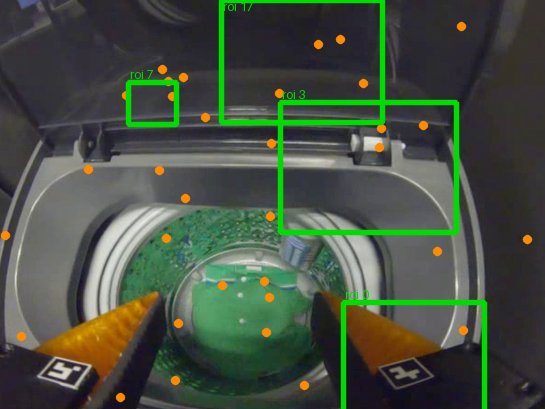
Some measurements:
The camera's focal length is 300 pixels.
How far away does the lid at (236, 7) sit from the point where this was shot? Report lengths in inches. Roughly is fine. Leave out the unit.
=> 5
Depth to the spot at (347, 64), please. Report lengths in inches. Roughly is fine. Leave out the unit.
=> 7
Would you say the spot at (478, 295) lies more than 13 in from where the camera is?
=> nope
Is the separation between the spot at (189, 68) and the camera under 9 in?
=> yep
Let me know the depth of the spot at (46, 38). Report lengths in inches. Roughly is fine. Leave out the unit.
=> 5
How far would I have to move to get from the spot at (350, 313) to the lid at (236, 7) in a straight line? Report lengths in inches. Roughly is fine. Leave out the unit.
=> 8
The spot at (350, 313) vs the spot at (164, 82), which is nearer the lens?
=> spot at (350, 313)
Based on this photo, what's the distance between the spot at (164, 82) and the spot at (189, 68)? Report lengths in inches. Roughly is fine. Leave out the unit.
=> 1
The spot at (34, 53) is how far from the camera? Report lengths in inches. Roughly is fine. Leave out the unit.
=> 5
